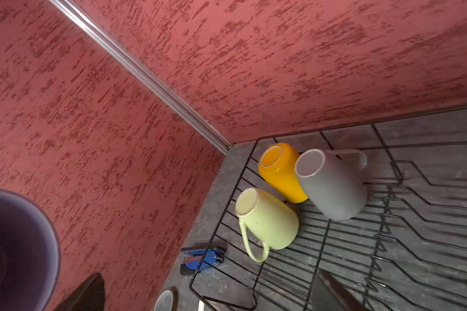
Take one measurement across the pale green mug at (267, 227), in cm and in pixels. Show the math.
Actual size ≈ 12.3 cm
Edge pixels: (244, 190), (281, 248)
Size in pixels = √((281 - 244)² + (248 - 190)²) = 69 px
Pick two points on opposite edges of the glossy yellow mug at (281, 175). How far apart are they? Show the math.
Actual size ≈ 10.6 cm
Edge pixels: (275, 144), (286, 199)
Size in pixels = √((286 - 275)² + (199 - 144)²) = 56 px
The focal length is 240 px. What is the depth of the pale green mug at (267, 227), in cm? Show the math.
Depth = focal length × actual size / size in pixels = 240 × 12.3 / 69 = 42.8 cm
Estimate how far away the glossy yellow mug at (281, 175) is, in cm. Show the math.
Depth = focal length × actual size / size in pixels = 240 × 10.6 / 56 = 45.4 cm
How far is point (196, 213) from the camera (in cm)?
88.0
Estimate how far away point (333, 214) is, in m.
0.395
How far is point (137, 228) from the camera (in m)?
0.767
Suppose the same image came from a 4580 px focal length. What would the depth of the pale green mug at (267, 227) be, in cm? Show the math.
Depth = focal length × actual size / size in pixels = 4580 × 12.3 / 69 = 816.4 cm
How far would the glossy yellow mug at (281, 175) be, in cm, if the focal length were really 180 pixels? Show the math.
Depth = focal length × actual size / size in pixels = 180 × 10.6 / 56 = 34.1 cm
